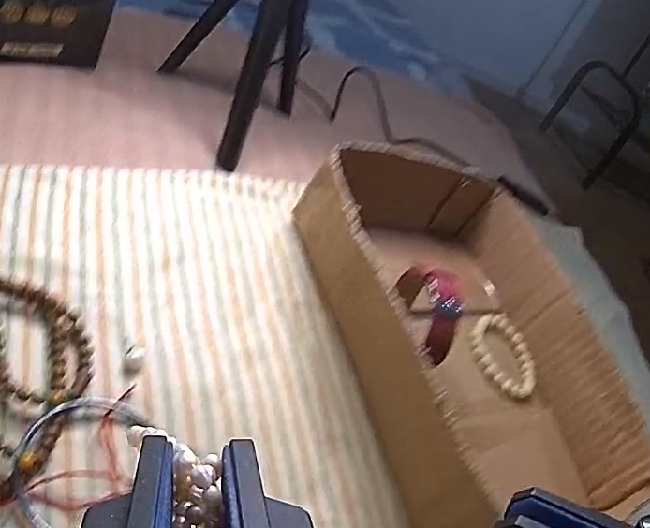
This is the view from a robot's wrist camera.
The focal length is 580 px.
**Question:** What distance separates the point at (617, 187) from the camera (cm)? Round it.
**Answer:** Depth: 211 cm.

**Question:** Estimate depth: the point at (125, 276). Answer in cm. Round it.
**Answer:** Roughly 29 cm from the viewpoint.

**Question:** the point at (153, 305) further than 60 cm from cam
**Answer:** nope

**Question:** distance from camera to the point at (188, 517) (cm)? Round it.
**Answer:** The depth is 11 cm.

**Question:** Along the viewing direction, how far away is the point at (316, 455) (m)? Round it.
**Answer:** 0.27 m, roughly.

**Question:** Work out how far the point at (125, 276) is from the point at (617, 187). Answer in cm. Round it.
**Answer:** 226 cm or so.

